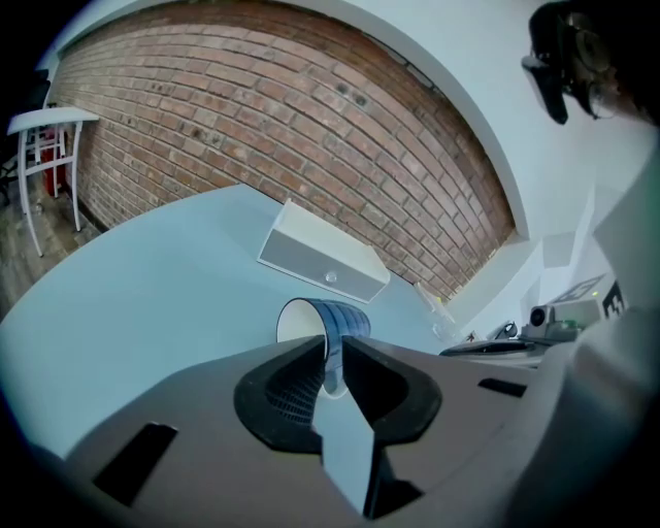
(1) Depth estimate for the spot at pixel (448, 207), please. (Unit: metres) Answer in JSON.
Solution: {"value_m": 0.542}
(2) What's the range from the camera to the spot at pixel (336, 123)? (Unit: metres) Answer in JSON.
Solution: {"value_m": 0.388}
(3) Guess how far the spot at pixel (310, 242) is from the lens. (Unit: metres) Answer in JSON.
Solution: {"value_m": 0.232}
(4) Is the distance from the camera to the spot at pixel (274, 289) greater than the distance to the spot at pixel (235, 206)? Answer in JSON.
Solution: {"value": false}
(5) distance camera the spot at pixel (221, 263)
(Unit: metres) Answer in JSON.
Solution: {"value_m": 0.189}
(6) Along the viewing direction, how far away is the spot at pixel (381, 167)? (Unit: metres) Answer in JSON.
Solution: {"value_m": 0.466}
(7) How far would I have to move to get from the spot at pixel (274, 289) to the spot at pixel (381, 167) in a straight line? (Unit: metres) Answer in JSON.
Solution: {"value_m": 0.503}
